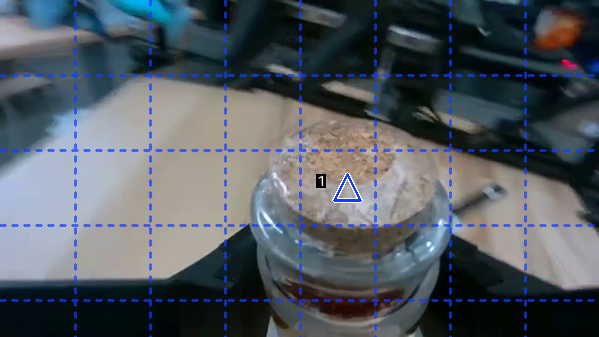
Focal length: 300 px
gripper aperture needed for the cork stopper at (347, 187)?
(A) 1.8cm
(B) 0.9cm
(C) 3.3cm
C
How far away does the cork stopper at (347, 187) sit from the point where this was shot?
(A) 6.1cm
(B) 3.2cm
A
